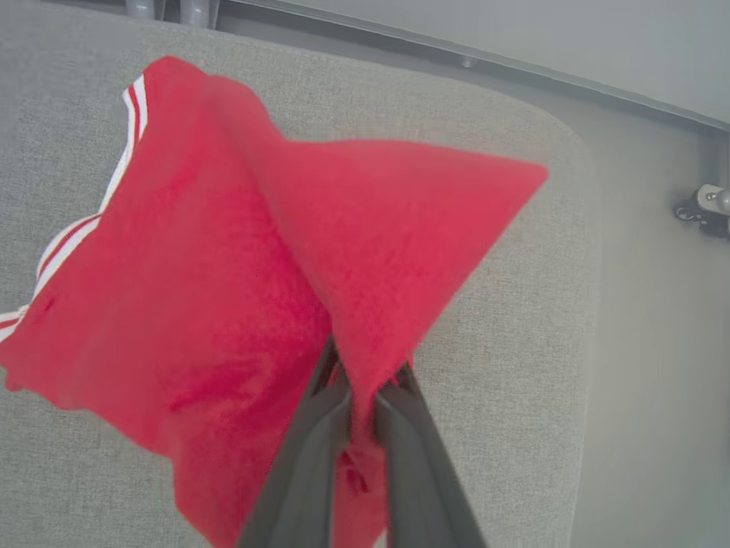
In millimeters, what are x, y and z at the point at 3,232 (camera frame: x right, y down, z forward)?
(-203, -23, 198)

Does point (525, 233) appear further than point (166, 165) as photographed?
Yes

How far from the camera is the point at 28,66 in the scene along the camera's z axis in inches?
8.63

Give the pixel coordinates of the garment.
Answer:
(204,290)

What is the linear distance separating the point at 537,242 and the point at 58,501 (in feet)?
1.103

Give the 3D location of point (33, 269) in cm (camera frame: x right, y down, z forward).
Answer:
(-18.6, -0.2, 20.0)

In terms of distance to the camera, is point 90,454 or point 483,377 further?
point 483,377

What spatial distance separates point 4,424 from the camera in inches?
7.38

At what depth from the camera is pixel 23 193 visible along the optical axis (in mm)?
204

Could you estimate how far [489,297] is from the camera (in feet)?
0.875

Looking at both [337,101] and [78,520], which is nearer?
[78,520]

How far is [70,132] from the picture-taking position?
0.709 feet

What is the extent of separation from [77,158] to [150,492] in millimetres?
198

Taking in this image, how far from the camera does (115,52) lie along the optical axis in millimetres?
227

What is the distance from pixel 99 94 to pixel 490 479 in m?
0.353

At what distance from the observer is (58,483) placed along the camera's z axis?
0.629 ft

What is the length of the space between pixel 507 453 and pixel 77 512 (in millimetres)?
259

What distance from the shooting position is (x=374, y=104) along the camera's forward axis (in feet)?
0.863
